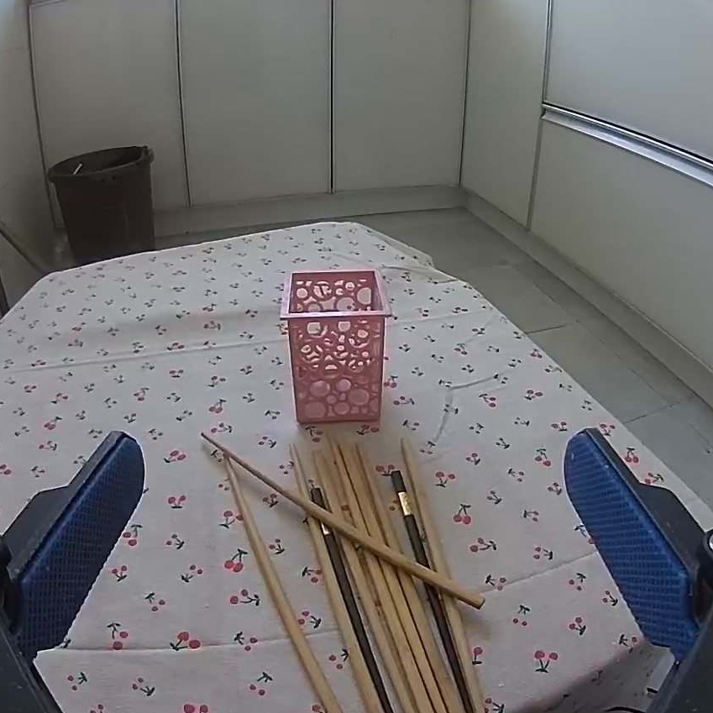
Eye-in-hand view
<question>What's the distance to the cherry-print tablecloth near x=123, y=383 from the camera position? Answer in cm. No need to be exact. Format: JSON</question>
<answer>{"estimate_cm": 44}</answer>
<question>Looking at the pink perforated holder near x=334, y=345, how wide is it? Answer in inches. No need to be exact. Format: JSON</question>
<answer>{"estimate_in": 3}</answer>
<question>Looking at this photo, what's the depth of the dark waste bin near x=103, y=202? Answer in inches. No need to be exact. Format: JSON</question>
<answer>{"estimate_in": 40}</answer>
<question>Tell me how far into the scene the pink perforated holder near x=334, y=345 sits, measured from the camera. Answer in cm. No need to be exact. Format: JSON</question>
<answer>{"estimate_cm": 38}</answer>
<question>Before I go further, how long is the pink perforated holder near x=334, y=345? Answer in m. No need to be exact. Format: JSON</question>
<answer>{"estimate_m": 0.13}</answer>
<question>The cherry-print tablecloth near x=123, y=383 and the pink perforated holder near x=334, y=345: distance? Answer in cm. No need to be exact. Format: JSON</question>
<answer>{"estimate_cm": 22}</answer>
